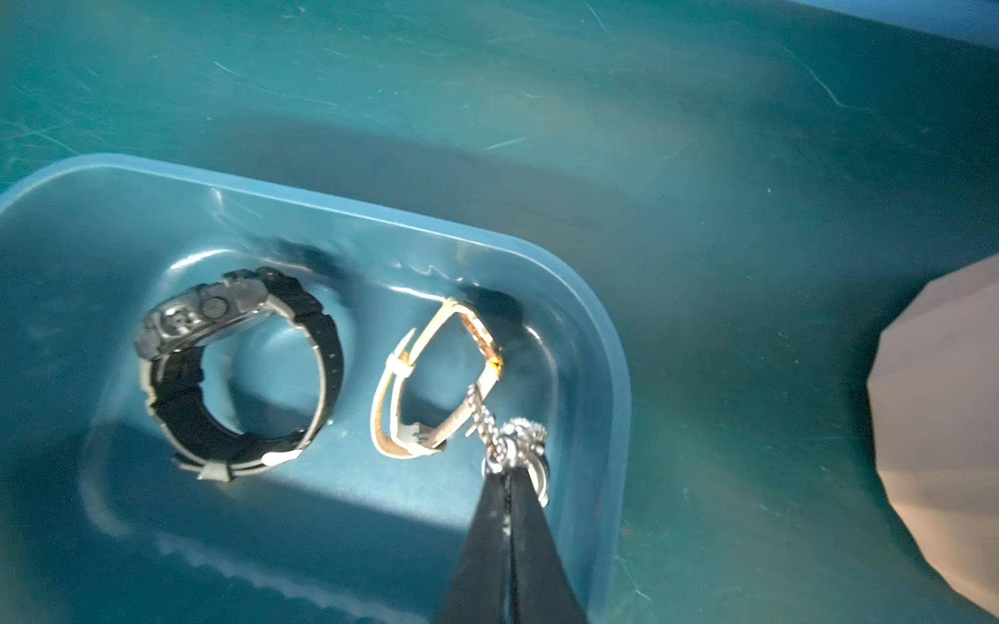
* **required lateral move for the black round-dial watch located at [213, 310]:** Left
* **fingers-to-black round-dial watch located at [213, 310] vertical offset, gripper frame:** Up 24 mm
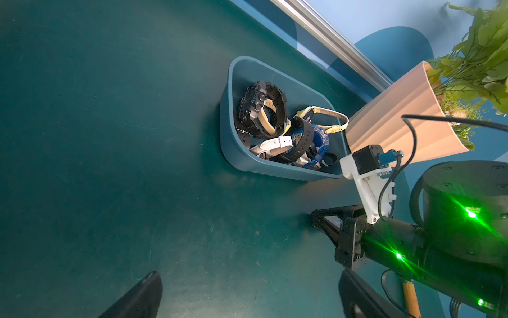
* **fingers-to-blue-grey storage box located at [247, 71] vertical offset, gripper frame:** Up 87 mm
